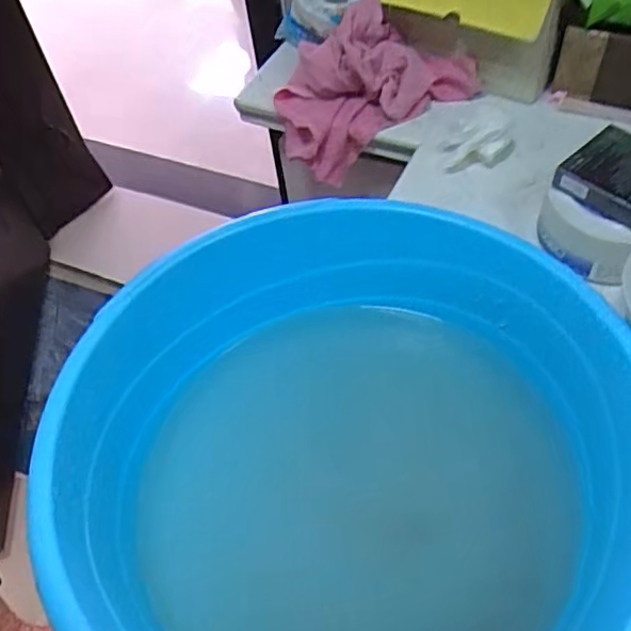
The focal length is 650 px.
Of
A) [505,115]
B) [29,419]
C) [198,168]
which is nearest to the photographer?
[505,115]

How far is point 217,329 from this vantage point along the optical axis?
0.437 m

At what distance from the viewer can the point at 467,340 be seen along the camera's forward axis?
0.435m

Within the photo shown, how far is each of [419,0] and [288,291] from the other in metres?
0.326

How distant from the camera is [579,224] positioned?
48.1cm

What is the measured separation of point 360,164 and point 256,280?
29.2 cm

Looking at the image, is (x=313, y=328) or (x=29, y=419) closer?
(x=313, y=328)

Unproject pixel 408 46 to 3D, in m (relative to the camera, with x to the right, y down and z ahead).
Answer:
(0.093, -0.267, 0.650)

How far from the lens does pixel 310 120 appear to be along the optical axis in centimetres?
68.6

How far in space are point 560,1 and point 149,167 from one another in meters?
1.457

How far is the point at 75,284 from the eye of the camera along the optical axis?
1671mm

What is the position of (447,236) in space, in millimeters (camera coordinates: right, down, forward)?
(81, -49, 402)

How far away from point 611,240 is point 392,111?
279 millimetres

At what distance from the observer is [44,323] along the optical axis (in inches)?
63.84

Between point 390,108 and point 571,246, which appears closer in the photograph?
point 571,246

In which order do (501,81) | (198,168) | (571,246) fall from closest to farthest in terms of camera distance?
(571,246), (501,81), (198,168)

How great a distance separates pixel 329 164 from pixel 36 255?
1.188 meters

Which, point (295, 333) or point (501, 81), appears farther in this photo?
point (501, 81)

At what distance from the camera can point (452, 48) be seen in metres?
0.642

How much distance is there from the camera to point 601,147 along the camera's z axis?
1.620 feet

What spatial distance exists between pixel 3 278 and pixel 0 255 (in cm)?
6.5

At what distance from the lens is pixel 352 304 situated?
459 millimetres

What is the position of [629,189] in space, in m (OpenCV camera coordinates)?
(0.223, -0.090, 0.464)
